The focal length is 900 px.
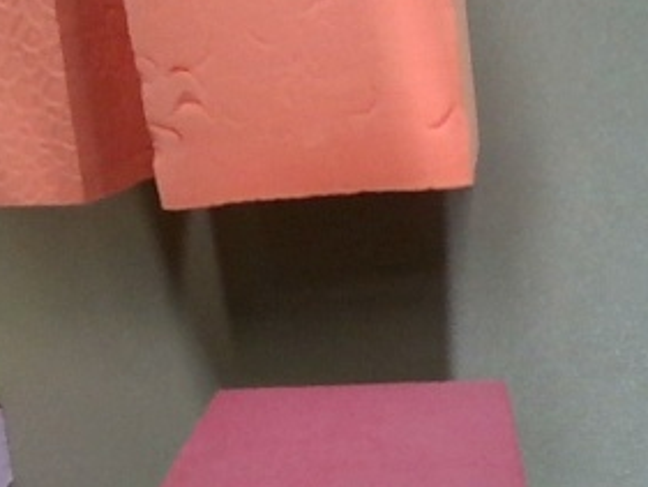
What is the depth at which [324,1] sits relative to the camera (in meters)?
0.159

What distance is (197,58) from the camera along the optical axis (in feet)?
0.545

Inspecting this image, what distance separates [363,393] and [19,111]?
0.083m

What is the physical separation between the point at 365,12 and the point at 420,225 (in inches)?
3.02

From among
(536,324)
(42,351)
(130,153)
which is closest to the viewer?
(130,153)

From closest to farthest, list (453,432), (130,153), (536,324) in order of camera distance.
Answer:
(453,432) < (130,153) < (536,324)

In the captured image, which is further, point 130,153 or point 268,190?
point 130,153

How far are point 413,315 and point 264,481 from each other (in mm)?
96

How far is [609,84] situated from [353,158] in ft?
0.259

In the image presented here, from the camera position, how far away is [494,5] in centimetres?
21.0

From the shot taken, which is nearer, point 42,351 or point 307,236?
point 307,236

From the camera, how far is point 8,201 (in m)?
0.177

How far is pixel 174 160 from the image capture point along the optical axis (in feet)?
0.561

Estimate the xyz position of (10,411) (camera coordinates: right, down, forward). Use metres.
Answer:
(-0.089, 0.048, 0.259)

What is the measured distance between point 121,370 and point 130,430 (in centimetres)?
1.8

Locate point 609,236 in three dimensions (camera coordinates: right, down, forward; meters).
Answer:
(0.071, -0.002, 0.216)

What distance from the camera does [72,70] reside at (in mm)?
171

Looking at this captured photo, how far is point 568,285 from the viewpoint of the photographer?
0.722 feet

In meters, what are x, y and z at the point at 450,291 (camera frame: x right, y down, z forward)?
(0.033, 0.012, 0.226)

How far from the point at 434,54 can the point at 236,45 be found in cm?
3.5

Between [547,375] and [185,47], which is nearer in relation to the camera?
[185,47]

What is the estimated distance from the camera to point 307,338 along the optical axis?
0.776 feet

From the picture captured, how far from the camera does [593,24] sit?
0.206 m
